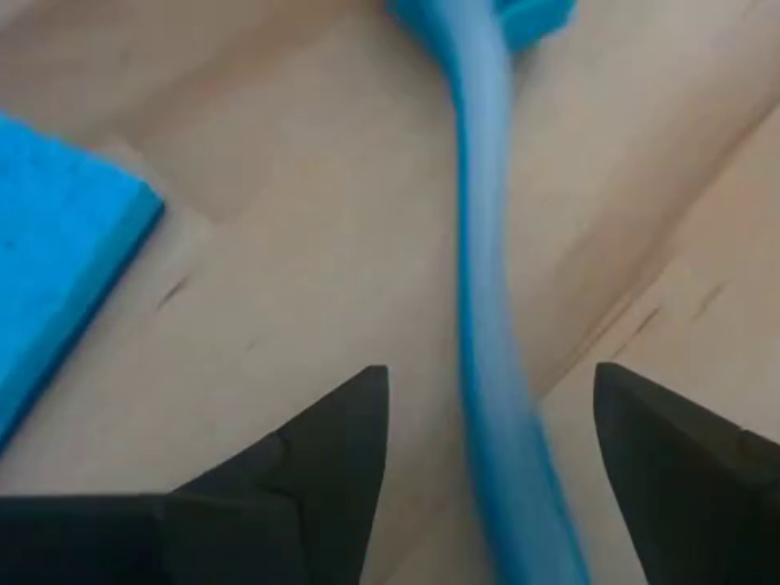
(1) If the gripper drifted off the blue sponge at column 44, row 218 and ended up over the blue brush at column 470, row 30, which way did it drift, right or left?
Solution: Right.
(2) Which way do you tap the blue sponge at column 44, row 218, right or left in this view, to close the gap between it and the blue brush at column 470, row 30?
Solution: Right.
